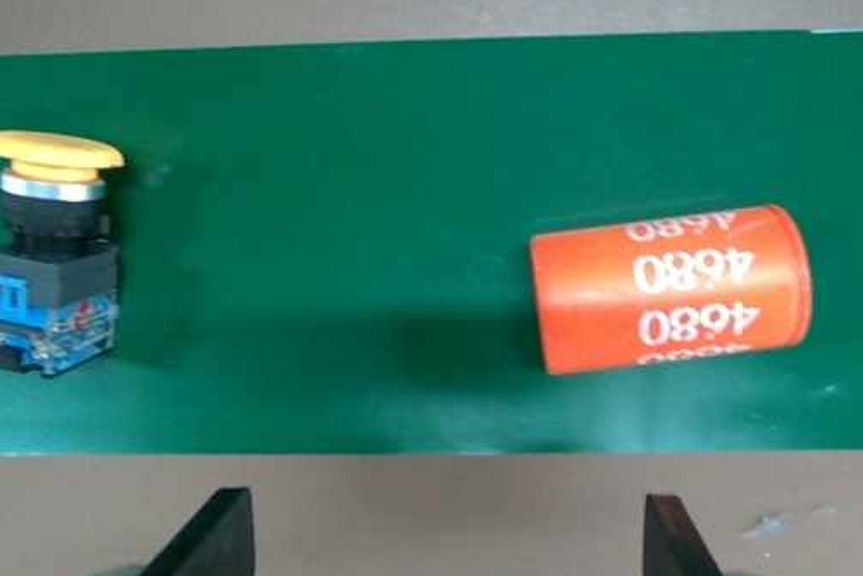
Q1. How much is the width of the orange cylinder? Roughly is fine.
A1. 5 cm

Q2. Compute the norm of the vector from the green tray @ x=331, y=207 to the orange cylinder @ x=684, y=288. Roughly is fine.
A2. 12 cm

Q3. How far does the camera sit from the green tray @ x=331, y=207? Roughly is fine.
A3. 24 cm

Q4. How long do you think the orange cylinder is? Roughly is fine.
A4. 9 cm

